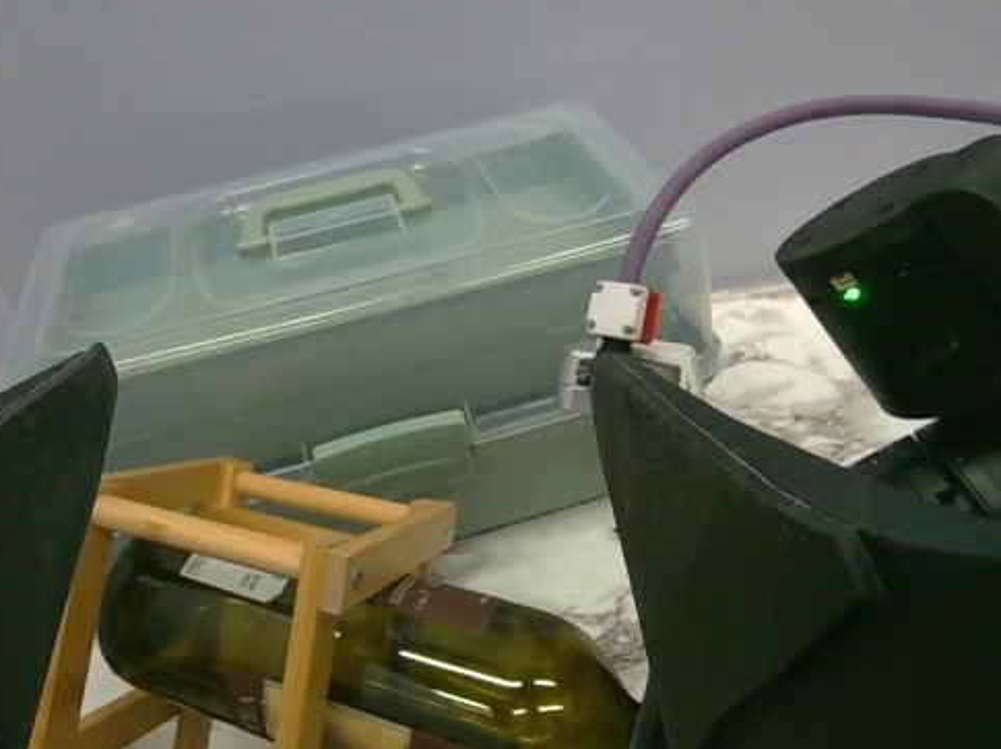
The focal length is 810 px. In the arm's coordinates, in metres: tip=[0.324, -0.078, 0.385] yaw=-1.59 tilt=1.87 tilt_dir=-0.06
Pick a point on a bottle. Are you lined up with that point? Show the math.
Bottle: at (444, 671)
Going straight down, the gripper lands: below the image
Error right in the image ≈ 0.000 m
Error up in the image ≈ 0.046 m
Image right, in the arm's axes = (cos(yaw), sin(yaw)) = (cos(-1.59), sin(-1.59)) = (-0.019, -1.000)
Image up, in the arm's axes = (-sin(yaw), cos(yaw)) = (1.000, -0.019)
Move = error right × image right + error up × image up = 0.000 × (-0.019, -1.000) + 0.046 × (1.000, -0.019) = (0.046, -0.001) m
Target = tip + move = (0.324, -0.078) + (0.046, -0.001) = (0.370, -0.079) m
Distance to move = √(0.046² + (-0.001)²) = 0.046 m
Lined up (within 0.02 m)? 0.046 ≥ 0.02, so no
